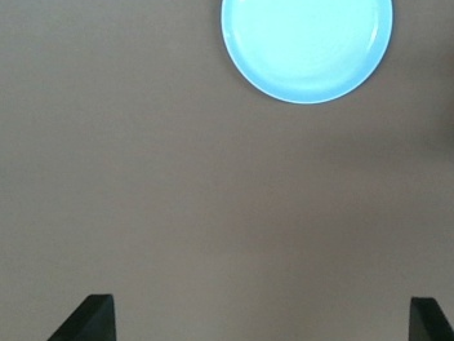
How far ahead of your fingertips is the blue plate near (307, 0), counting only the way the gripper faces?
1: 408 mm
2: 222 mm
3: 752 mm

1

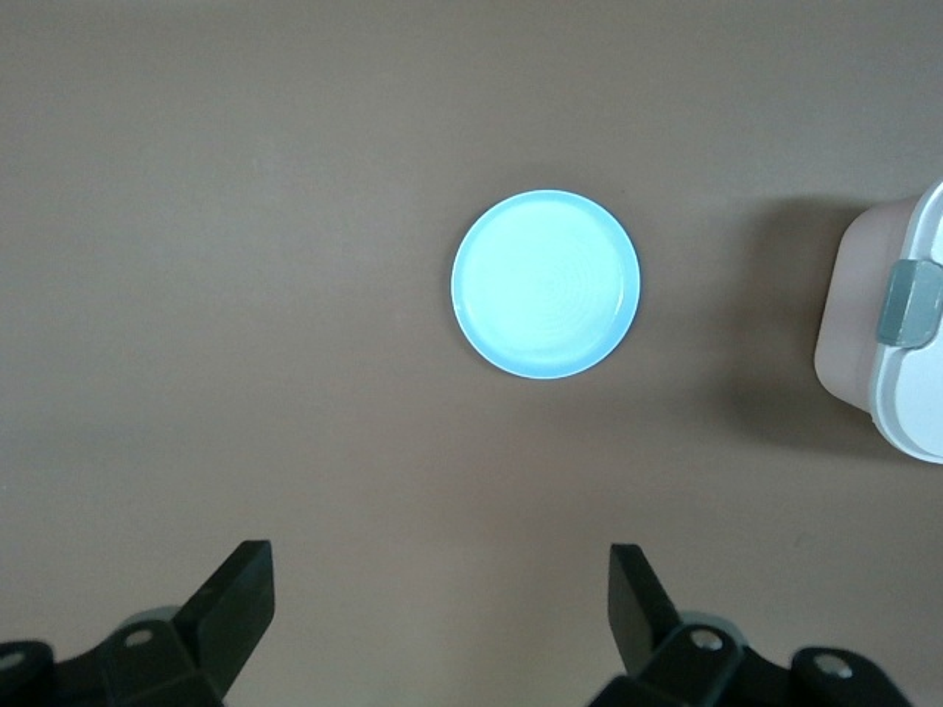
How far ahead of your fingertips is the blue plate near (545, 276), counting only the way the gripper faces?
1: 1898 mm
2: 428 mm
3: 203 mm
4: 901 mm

2

